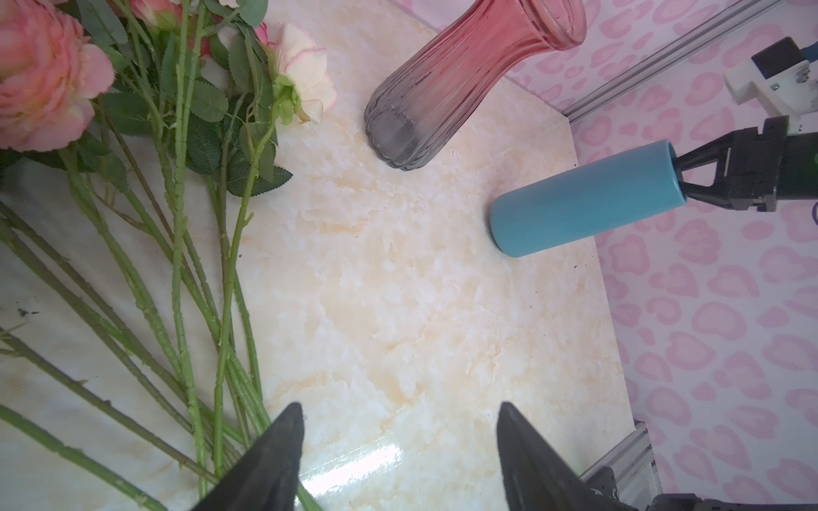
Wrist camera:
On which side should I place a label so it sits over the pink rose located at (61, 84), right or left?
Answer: left
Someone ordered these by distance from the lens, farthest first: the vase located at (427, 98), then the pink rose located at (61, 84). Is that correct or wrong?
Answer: correct
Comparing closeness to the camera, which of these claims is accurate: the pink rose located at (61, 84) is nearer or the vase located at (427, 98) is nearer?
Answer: the pink rose is nearer
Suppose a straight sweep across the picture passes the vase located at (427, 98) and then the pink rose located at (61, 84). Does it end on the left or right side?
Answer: left
